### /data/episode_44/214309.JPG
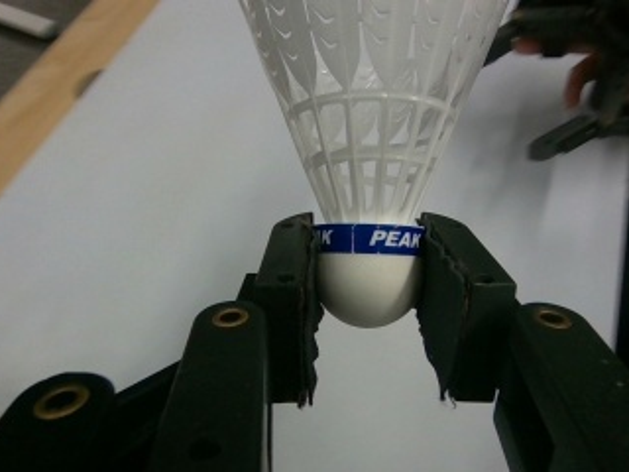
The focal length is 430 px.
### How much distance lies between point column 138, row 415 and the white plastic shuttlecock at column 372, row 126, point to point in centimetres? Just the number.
6.4

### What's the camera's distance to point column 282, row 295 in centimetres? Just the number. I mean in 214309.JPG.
7.6

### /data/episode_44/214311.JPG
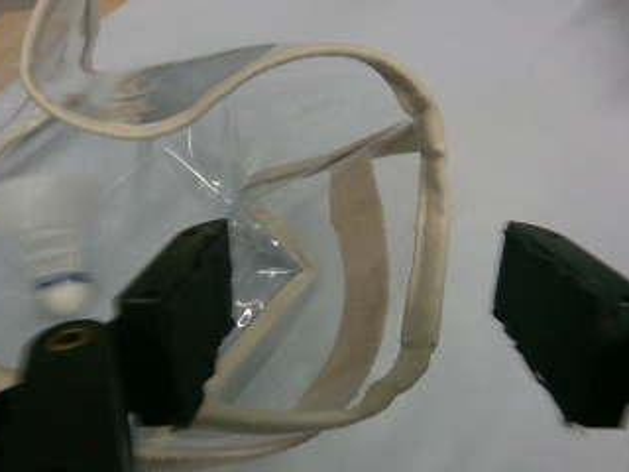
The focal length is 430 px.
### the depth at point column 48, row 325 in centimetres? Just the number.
26.3

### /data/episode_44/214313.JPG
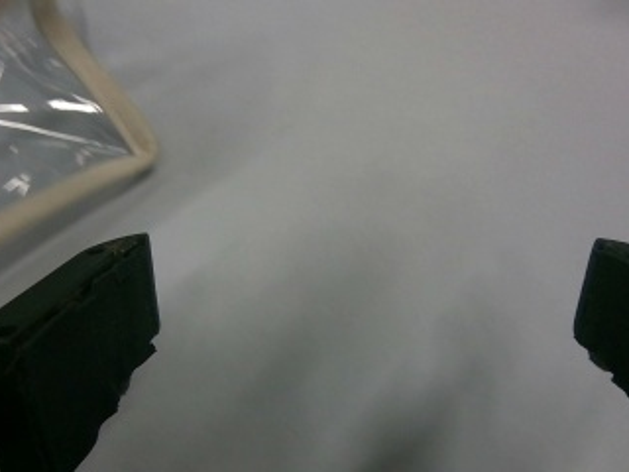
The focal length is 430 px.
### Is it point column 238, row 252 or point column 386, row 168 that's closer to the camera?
point column 238, row 252

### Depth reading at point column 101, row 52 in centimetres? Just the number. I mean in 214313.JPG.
21.8

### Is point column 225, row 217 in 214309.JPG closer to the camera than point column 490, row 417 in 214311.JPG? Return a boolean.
False

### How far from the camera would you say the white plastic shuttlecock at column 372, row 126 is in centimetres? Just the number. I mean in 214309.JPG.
8.3

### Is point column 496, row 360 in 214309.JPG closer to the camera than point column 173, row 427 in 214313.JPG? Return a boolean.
True

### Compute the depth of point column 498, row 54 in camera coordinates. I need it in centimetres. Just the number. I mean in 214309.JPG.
31.7

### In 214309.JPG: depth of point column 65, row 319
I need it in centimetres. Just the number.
31.8

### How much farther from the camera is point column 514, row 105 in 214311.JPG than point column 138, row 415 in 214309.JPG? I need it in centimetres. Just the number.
26.4

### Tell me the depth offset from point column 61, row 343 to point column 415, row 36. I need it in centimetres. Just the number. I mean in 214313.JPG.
17.0

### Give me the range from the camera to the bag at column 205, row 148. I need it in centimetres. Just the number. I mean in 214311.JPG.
31.1

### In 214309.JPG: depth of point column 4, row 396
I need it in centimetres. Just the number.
29.4

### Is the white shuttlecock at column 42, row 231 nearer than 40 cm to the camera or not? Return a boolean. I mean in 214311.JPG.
True

